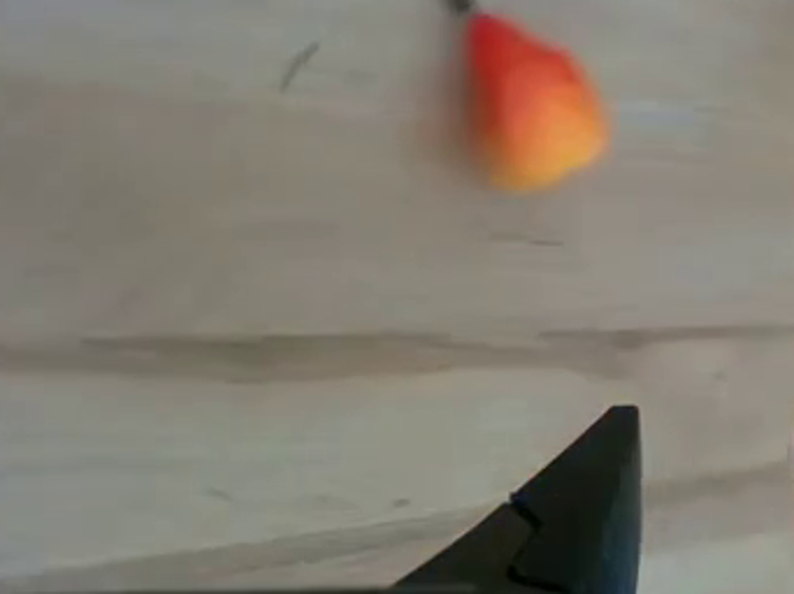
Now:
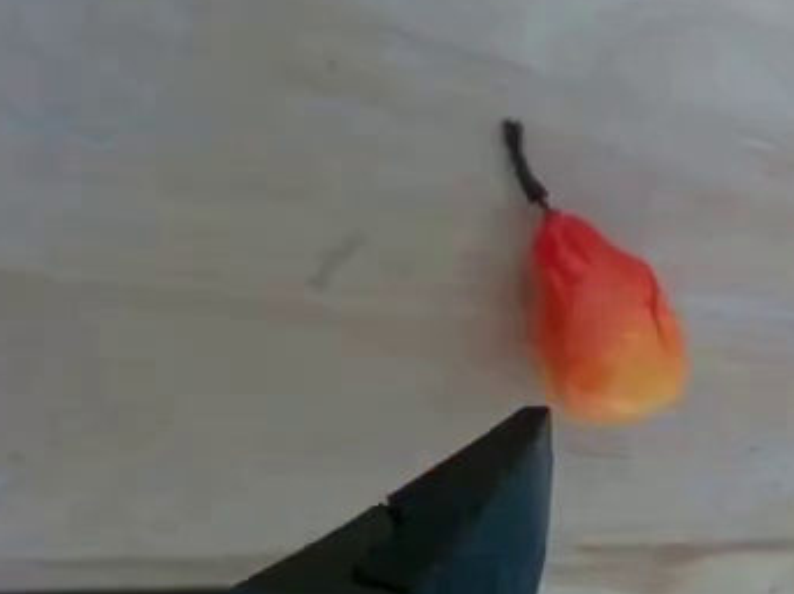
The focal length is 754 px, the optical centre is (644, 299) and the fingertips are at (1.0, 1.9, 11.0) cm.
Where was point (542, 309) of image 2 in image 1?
[480, 98]
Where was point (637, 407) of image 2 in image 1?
[561, 167]
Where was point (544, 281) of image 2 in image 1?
[479, 73]
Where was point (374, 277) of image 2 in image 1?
[330, 82]
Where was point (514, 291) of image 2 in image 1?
[455, 93]
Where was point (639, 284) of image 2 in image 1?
[559, 66]
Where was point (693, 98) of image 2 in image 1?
out of view
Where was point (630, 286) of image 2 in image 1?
[551, 68]
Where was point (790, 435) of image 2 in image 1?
[715, 228]
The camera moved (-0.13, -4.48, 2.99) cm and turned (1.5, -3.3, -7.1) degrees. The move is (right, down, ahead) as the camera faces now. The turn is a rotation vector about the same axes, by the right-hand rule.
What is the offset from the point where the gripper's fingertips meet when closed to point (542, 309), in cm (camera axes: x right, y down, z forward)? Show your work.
Same point in image 1: (480, 98)
Lens distortion: small
Corrected for the turn = (480, 98) rotated by (-1.5, 3.3, 7.1) degrees = (550, 105)
Parallax in y = 105 - 309 = -204 px
Pixels from centre = 105 - 299 = -194 px
Depth = (focal length × move down - pixels from centre × move ahead) / parallax = (754 × (-4.48) - (-194) × 2.99) / (-204) = (-3377.92 - (-580.06)) / (-204) = -2797.86 / (-204) = 13.7 cm
Right of the camera = (x - centre x) × depth / focal length = (542 - 644) × 13.7 / 754 = -1.9 cm
Down from the camera = (y - centre y) × depth / focal length = (309 - 299) × 13.7 / 754 = 0.2 cm
From the fingertips = (right, down, depth) - fingertips = (-1.9, 0.2, 13.7) - (1.0, 1.9, 11.0) = (-2.9, -1.7, 2.7) cm
Between the fingers? no
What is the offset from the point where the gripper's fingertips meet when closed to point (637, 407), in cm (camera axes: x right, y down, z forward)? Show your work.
Same point in image 1: (561, 167)
Lens distortion: small
Corrected for the turn = (561, 167) rotated by (-1.5, 3.3, 7.1) degrees = (620, 181)
Parallax in y = 181 - 407 = -226 px
Pixels from centre = 181 - 299 = -118 px
Depth = (focal length × move down - pixels from centre × move ahead) / parallax = (754 × (-4.48) - (-118) × 2.99) / (-226) = (-3377.92 - (-352.82)) / (-226) = -3025.1 / (-226) = 13.4 cm
Right of the camera = (x - centre x) × depth / focal length = (637 - 644) × 13.4 / 754 = -0.1 cm
Down from the camera = (y - centre y) × depth / focal length = (407 - 299) × 13.4 / 754 = 1.9 cm
From the fingertips = (right, down, depth) - fingertips = (-0.1, 1.9, 13.4) - (1.0, 1.9, 11.0) = (-1.1, 0.0, 2.4) cm
Between the fingers? no
